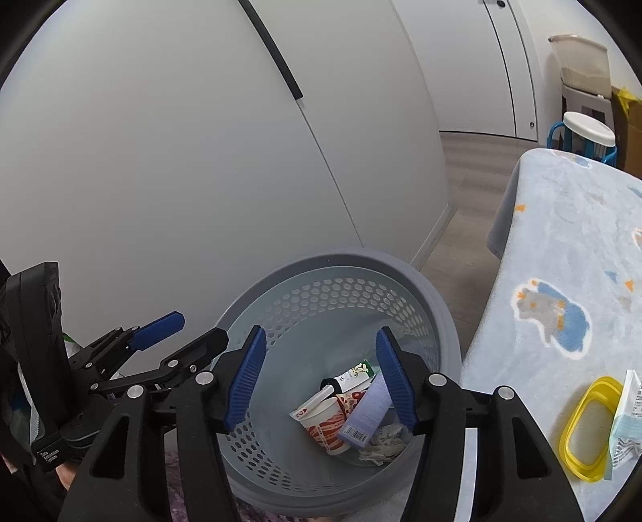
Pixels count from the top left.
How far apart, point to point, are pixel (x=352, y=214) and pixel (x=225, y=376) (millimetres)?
Roughly 463 mm

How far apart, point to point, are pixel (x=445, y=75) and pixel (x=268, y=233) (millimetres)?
Roughly 1632 mm

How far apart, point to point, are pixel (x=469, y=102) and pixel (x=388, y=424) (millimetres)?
Roughly 1773 mm

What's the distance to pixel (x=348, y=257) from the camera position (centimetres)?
Roughly 26.1 cm

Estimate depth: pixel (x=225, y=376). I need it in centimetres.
Roughly 7.9 cm

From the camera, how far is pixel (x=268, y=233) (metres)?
Roughly 0.389 m

